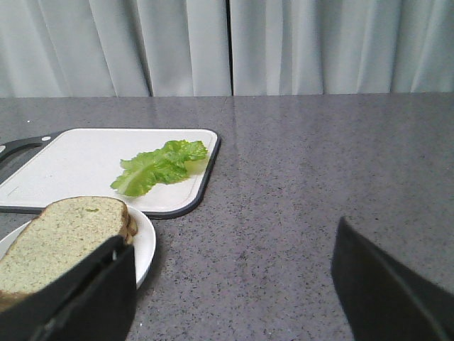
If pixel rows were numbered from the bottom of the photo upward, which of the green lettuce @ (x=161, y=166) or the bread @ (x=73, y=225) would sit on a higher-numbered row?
the green lettuce
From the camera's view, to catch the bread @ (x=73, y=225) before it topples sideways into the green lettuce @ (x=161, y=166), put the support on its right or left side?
right
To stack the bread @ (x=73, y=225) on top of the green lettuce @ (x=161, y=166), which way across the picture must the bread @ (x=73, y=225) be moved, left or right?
right
